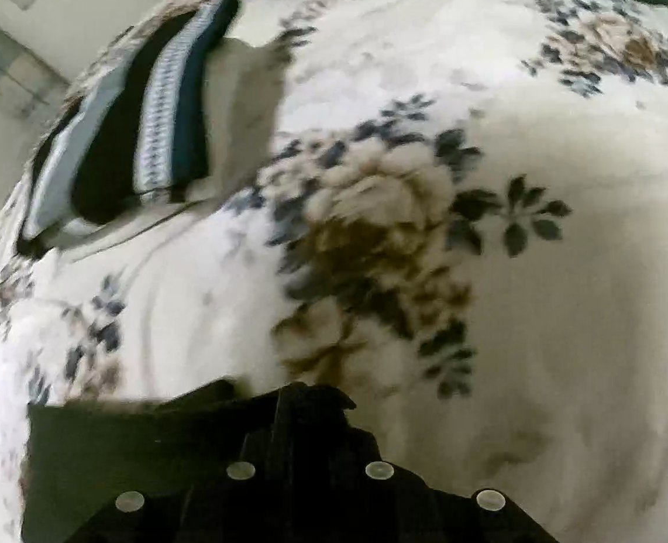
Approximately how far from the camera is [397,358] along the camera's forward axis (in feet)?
0.398

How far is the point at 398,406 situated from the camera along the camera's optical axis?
0.372 feet

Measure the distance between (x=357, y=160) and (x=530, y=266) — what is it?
0.294ft

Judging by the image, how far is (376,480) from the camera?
79 millimetres

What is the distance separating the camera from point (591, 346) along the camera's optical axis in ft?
0.310

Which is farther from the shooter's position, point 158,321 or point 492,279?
point 158,321

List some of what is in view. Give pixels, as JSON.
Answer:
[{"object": "dark garment", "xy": [107, 459]}]

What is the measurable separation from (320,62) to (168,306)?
17.9 cm

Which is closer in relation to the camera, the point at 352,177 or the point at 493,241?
the point at 493,241

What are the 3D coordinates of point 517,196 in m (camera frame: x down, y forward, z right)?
(-0.030, 0.125, 0.072)

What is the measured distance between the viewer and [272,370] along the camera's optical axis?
139 mm

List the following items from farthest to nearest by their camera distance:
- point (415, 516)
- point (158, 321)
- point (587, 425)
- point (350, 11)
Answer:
point (350, 11), point (158, 321), point (587, 425), point (415, 516)

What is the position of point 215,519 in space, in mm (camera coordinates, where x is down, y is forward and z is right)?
(52, 60, -25)

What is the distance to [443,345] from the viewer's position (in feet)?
0.383

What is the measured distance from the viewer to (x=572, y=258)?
108mm

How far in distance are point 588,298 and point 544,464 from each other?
57 millimetres

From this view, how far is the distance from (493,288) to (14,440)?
36.3 centimetres

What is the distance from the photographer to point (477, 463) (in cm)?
9.5
